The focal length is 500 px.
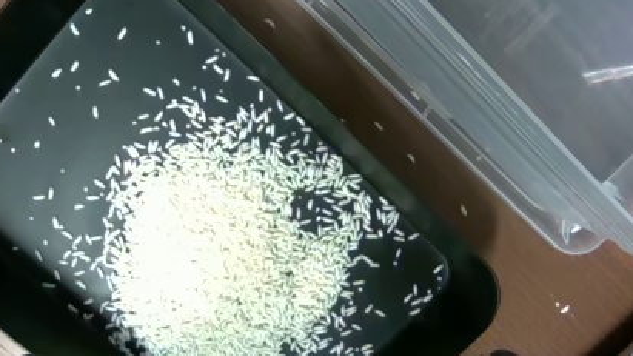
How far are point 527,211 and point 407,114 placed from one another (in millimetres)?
89

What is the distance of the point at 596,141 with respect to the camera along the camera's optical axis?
11.42 inches

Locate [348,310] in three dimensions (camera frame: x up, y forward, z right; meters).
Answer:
(-0.076, 0.288, 0.018)

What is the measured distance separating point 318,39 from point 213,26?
55 millimetres

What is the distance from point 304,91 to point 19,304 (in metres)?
0.193

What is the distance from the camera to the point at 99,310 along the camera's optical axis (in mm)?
269

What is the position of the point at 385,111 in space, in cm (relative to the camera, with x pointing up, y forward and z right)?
(3.5, 27.6, 3.6)

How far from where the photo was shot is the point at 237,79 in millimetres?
262

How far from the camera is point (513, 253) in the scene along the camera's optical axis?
0.298 metres

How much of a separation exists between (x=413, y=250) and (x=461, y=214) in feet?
0.109

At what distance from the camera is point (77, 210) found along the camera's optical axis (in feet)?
0.853

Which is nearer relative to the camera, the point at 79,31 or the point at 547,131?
the point at 547,131

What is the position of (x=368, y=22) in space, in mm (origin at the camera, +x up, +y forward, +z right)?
(80, 265, 26)

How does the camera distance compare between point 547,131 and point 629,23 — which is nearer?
point 547,131

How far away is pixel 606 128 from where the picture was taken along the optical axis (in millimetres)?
290

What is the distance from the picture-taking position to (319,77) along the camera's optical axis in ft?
0.884

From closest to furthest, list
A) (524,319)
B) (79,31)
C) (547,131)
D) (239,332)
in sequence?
(547,131), (79,31), (239,332), (524,319)

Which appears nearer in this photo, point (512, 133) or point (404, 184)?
point (512, 133)

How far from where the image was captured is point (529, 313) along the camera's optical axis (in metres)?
0.305

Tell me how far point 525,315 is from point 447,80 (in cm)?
14.6

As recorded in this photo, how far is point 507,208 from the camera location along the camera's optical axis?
0.293 meters

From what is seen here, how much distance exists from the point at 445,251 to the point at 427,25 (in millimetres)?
152

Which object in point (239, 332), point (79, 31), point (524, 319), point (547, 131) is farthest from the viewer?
point (524, 319)
